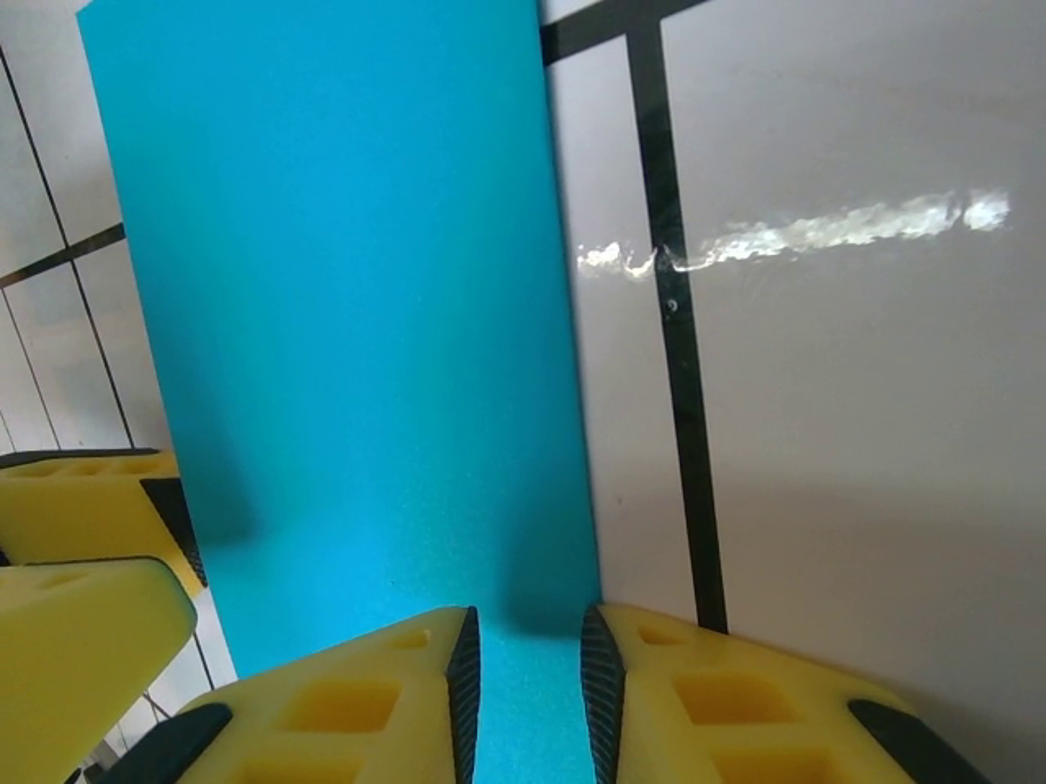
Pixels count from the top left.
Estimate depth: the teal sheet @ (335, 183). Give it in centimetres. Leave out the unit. 9.7
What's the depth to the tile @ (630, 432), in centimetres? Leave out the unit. 7.9
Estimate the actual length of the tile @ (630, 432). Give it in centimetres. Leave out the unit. 6.7
